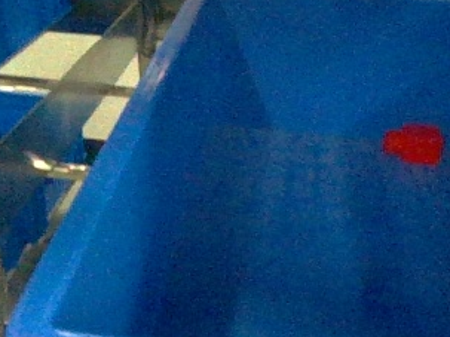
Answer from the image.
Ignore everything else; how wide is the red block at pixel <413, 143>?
Roughly 45mm.
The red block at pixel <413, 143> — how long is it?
close to 64mm
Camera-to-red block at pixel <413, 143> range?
636mm, roughly.
